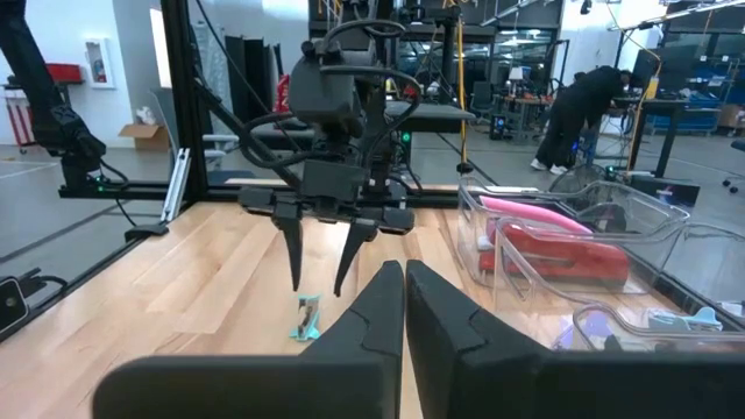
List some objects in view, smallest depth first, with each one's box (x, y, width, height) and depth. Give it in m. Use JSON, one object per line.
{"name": "small light blue object", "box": [648, 307, 75, 25], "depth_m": 0.377}
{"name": "small light blue object", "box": [290, 294, 30, 48], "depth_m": 0.384}
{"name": "red stapler", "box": [478, 226, 151, 60], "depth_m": 0.477}
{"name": "pink plastic object", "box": [480, 196, 111, 47], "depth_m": 0.555}
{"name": "clear plastic bin", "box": [457, 177, 232, 109], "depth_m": 0.651}
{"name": "white lamp", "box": [509, 66, 15, 29], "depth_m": 5.001}
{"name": "cardboard box", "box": [119, 123, 50, 28], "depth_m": 5.235}
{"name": "office chair", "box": [469, 81, 26, 42], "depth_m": 5.254}

